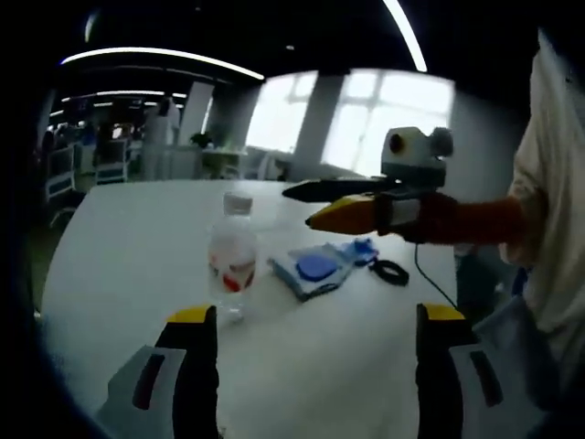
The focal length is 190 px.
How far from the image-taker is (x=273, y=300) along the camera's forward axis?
305 mm

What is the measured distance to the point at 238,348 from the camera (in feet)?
0.653

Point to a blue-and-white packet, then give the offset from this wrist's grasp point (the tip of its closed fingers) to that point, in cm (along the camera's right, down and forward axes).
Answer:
(311, 271), offset (0.3, 4.3, 27.1)

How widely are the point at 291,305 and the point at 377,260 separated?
31.2 centimetres

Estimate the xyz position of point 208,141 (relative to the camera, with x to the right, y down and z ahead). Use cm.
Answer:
(-175.9, -145.7, 278.8)

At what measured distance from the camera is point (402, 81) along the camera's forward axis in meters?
1.983

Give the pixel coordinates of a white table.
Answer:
(137, 265)

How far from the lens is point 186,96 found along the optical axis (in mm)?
3686

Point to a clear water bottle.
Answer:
(232, 266)

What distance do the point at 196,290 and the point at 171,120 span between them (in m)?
2.569

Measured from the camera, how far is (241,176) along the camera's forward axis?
2.736 meters

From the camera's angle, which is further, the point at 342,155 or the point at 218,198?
the point at 342,155

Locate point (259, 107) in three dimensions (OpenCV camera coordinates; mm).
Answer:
(-1192, -2726, 3766)

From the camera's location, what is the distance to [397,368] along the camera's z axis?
214 millimetres

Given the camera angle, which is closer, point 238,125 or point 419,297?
point 419,297

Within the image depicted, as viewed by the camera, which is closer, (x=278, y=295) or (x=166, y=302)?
(x=166, y=302)

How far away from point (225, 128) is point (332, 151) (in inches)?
144.14

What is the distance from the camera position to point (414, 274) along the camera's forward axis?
52.4cm

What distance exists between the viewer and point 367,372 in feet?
0.671

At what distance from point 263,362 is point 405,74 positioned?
10.711 feet
